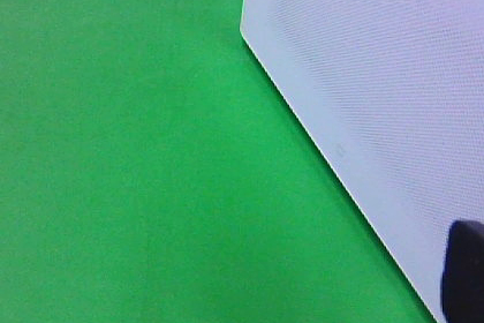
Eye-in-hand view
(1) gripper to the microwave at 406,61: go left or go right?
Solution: Right.
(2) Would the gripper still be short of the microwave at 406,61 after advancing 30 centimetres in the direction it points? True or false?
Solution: False.
